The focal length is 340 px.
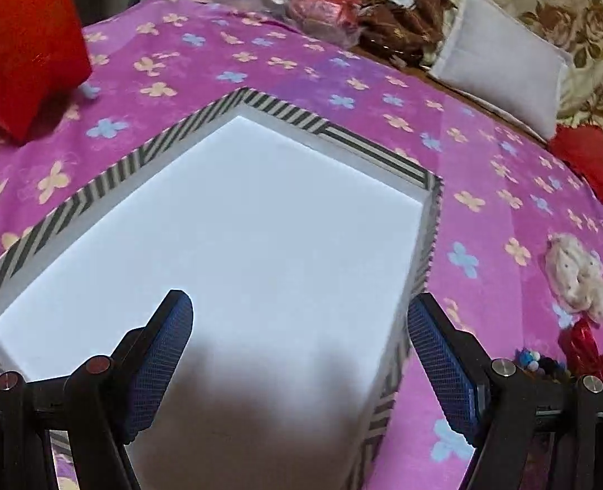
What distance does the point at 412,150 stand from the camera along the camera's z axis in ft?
1.324

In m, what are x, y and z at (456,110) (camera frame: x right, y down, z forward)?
(0.292, -0.246, 0.559)

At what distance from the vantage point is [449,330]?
0.088 meters

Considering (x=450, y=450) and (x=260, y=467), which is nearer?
(x=260, y=467)

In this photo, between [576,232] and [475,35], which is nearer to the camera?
[576,232]

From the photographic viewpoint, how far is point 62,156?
24.6cm

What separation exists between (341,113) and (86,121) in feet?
1.001

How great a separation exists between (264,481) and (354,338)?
108 mm

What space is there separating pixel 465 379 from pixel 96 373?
88 millimetres

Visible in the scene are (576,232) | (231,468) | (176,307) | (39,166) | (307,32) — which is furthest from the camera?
(307,32)

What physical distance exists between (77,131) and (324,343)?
295mm

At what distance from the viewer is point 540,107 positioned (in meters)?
0.709

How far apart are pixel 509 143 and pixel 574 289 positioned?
35.2 centimetres

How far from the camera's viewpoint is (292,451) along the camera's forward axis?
0.532 ft

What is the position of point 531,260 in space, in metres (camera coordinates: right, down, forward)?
(0.261, 0.023, 0.327)

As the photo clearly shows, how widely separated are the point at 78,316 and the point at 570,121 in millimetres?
1246

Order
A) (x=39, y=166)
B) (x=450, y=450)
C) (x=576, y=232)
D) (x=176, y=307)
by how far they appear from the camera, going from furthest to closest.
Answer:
(x=576, y=232) > (x=39, y=166) > (x=450, y=450) > (x=176, y=307)

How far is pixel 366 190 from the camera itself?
317mm

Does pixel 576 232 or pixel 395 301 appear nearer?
pixel 395 301

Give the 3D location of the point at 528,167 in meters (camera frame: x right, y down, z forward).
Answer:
(0.396, -0.126, 0.493)

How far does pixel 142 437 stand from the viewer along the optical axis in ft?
0.476

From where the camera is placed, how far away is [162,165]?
0.872 ft

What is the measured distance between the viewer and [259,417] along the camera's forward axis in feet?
0.561
